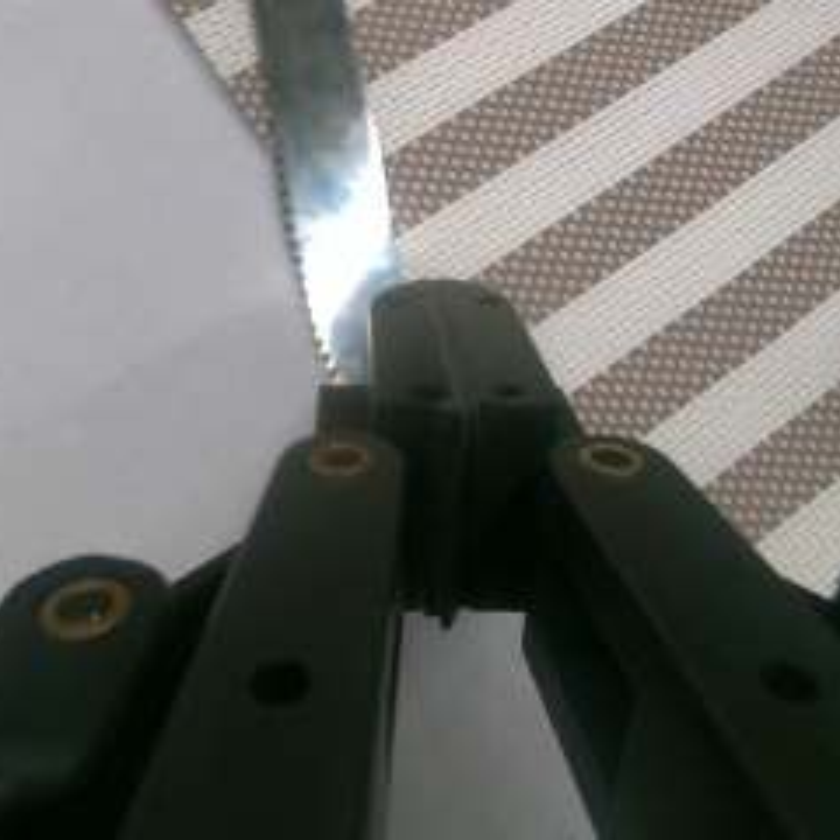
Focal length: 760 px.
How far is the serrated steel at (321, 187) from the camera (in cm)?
11.5
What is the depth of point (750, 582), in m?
0.06
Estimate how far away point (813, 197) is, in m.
0.12
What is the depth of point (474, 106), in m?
0.12
